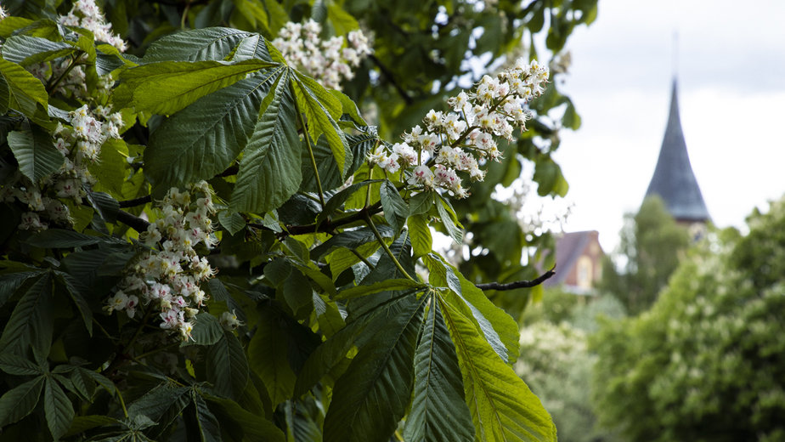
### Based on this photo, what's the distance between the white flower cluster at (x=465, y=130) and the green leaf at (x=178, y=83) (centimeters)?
Close to 31.4 cm.

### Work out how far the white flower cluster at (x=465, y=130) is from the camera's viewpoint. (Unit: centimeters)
Close to 124.5 cm.

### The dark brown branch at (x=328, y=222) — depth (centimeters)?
124.4 cm or so.

